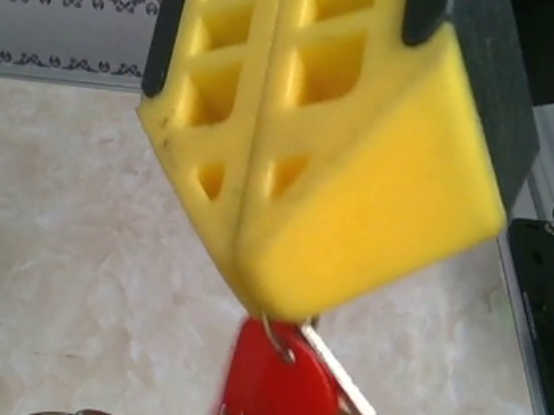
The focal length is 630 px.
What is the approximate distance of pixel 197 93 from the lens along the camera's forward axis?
0.099 m

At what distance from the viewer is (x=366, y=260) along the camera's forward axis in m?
0.087

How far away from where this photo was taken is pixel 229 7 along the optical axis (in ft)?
0.328

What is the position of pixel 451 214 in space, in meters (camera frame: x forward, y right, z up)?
(0.088, 0.024, -0.001)

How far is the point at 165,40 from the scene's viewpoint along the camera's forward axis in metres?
0.105

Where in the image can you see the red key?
[278,388]

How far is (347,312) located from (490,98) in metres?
0.399

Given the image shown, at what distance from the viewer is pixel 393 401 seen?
1.410 feet

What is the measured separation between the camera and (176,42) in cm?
10.3

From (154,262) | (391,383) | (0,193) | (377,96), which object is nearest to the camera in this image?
(377,96)

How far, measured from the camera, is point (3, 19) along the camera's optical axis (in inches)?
27.39

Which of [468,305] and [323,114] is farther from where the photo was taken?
[468,305]

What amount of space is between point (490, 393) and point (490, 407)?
0.011 meters

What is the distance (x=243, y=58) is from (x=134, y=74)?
672 mm

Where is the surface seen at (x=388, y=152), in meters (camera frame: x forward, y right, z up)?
(0.080, 0.014, 0.007)

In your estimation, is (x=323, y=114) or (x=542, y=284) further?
(x=542, y=284)

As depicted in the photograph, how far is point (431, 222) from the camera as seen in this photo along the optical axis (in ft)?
0.288

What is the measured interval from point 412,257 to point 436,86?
0.024 m
